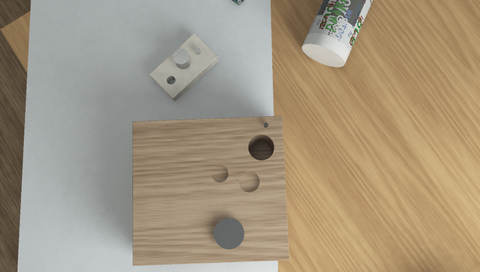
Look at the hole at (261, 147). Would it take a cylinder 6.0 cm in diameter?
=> no
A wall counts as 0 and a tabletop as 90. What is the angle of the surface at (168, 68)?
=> 90°
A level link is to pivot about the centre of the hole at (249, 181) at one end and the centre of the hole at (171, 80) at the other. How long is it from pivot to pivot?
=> 16.2 cm
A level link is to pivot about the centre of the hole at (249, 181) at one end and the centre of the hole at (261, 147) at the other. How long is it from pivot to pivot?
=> 4.0 cm
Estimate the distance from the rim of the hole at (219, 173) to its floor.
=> 0.4 cm
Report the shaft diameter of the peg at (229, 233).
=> 3.3 cm
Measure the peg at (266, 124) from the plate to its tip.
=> 0.6 cm
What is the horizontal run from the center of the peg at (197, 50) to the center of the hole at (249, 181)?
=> 17.8 cm
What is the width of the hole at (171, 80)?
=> 1.1 cm
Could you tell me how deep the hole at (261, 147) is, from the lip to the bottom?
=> 5.6 cm
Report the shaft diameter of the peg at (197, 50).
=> 0.7 cm
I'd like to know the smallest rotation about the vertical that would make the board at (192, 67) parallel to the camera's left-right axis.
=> 44°
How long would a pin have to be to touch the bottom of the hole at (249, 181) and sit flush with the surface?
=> 0.4 cm
